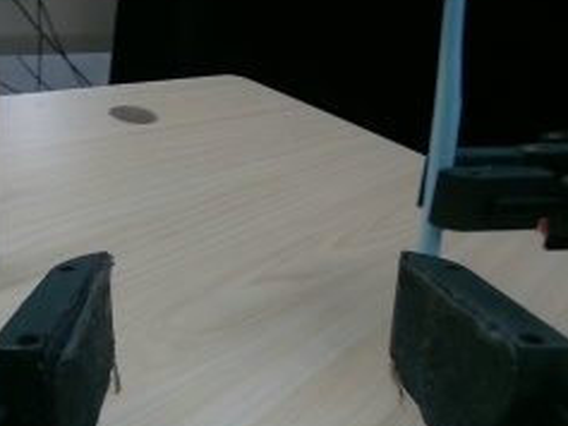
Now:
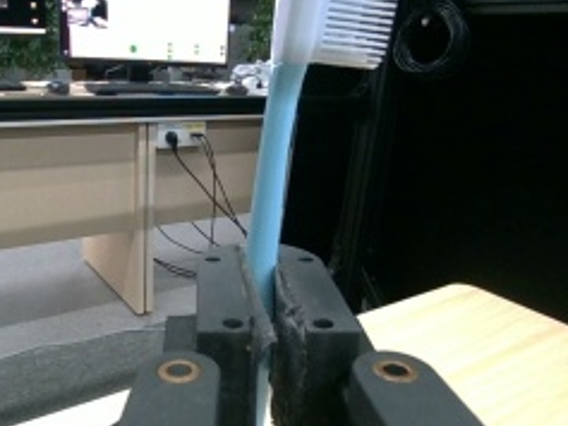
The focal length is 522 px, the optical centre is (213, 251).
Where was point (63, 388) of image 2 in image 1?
out of view
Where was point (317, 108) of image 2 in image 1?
out of view
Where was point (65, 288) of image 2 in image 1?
out of view
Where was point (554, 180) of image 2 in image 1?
[352, 16]
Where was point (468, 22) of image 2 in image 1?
out of view
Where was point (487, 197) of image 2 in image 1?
[298, 33]
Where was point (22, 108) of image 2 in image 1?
out of view
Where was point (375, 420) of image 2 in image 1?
on the gripper
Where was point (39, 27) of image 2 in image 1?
out of view
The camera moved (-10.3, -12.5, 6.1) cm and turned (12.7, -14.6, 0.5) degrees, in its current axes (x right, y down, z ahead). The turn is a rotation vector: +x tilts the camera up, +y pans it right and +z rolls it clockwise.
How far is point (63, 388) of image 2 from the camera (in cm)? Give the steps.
Same point in image 1: out of view, so can't triangulate
Depth by eye ≈ 141.7 cm
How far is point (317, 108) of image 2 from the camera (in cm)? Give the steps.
Same point in image 1: out of view, so can't triangulate
Depth by eye ≈ 132.5 cm
